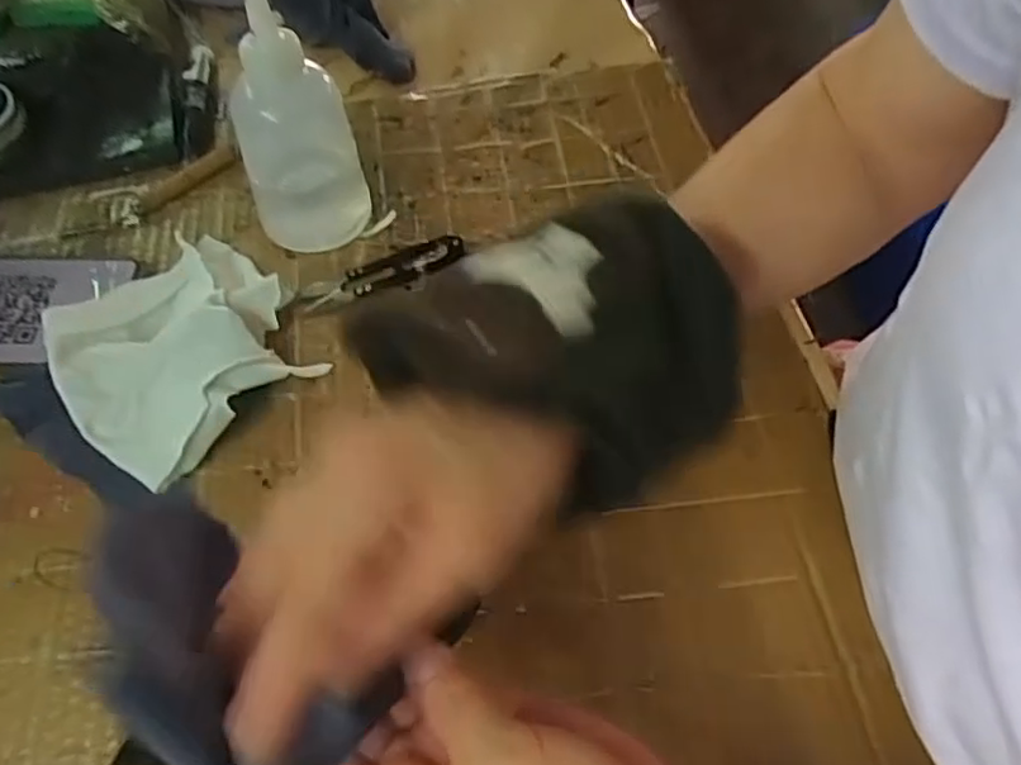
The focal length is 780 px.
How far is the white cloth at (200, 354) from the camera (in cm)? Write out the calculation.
Endpoints: (71, 418), (283, 289)
Actual span: about 12.9 cm
Span in pixels = sqrt((283 - 71)^2 + (418 - 289)^2) = 248 px
Distance from the camera = focal length * actual span / span in pixels = 780 * 12.9 / 248 = 40.6 cm
